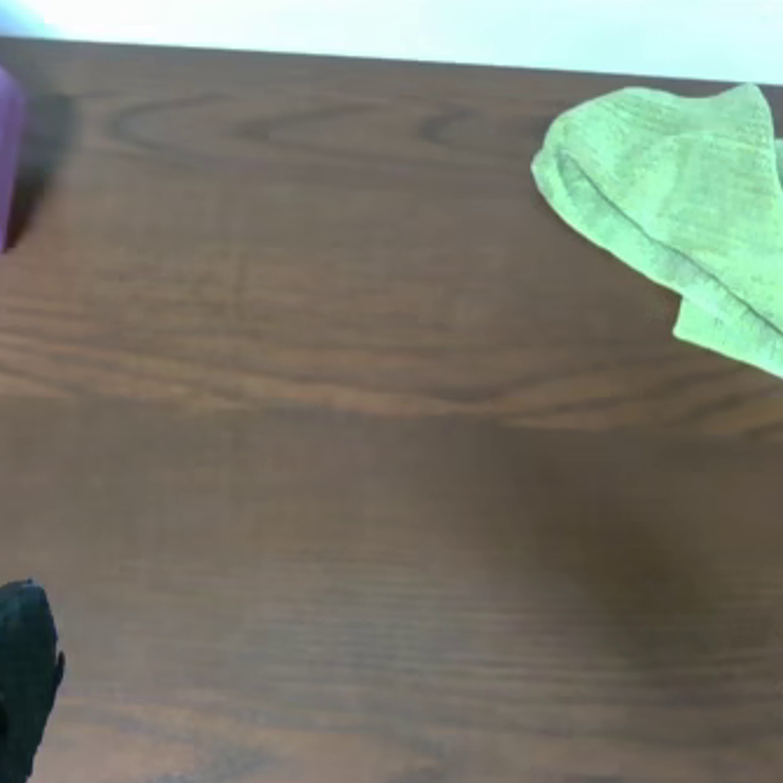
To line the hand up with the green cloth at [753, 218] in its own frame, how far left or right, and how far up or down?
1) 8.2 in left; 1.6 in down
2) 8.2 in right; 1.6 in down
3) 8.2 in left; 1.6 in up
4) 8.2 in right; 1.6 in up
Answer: 2) 8.2 in right; 1.6 in down
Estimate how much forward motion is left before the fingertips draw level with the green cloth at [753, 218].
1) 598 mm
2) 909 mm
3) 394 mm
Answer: 3) 394 mm
